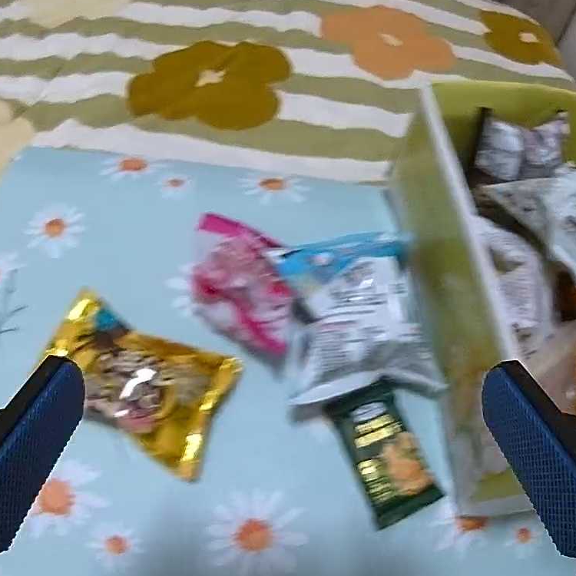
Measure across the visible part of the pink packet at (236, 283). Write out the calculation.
True size ~ 6.6 cm
Edge pixels: (192, 278), (289, 290)
Apparent size = sqrt((289 - 192)**2 + (290 - 278)**2) = 98 px
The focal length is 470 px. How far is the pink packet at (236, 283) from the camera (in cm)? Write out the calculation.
Depth = focal length * true size / apparent size = 470 * 6.6 / 98 = 31.7 cm
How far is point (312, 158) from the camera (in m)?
0.702
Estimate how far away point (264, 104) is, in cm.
75.5
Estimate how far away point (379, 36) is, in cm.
92.1
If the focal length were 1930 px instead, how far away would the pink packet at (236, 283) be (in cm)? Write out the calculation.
Depth = focal length * true size / apparent size = 1930 * 6.6 / 98 = 130.0 cm
